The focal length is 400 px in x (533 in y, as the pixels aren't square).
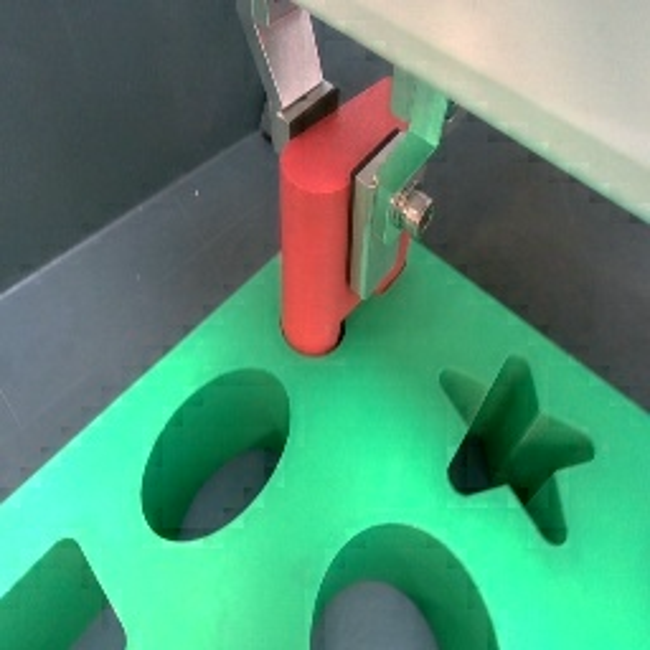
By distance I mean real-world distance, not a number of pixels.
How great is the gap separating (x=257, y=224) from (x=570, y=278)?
0.630 ft

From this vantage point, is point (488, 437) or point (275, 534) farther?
point (488, 437)

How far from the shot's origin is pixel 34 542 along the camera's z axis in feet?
0.385

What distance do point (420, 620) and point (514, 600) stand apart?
4.8 centimetres

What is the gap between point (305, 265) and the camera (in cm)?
12.7

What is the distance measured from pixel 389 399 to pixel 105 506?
3.91 inches

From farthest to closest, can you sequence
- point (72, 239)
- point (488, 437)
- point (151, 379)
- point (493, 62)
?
1. point (72, 239)
2. point (488, 437)
3. point (151, 379)
4. point (493, 62)

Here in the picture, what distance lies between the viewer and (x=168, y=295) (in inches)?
9.29

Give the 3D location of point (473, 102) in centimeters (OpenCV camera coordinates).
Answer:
(2.9, -3.1, 7.4)

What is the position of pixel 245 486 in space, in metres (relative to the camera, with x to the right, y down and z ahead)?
(-0.032, 0.054, 0.176)

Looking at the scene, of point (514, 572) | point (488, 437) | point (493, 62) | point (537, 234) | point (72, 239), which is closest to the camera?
point (493, 62)

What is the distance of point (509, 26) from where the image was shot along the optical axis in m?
0.065

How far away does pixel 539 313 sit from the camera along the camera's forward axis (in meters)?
0.226

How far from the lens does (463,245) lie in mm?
247

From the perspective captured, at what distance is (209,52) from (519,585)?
30.4 cm

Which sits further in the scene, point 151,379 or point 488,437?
point 488,437

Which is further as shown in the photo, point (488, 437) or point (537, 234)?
point (537, 234)

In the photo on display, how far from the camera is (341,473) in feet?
0.436

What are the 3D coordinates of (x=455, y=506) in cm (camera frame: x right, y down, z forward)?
(4.5, 4.5, 12.9)

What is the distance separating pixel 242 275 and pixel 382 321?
0.110 metres

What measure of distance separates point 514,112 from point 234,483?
5.99 inches

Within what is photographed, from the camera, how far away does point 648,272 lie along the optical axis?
20.2 cm

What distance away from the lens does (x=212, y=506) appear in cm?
17.1
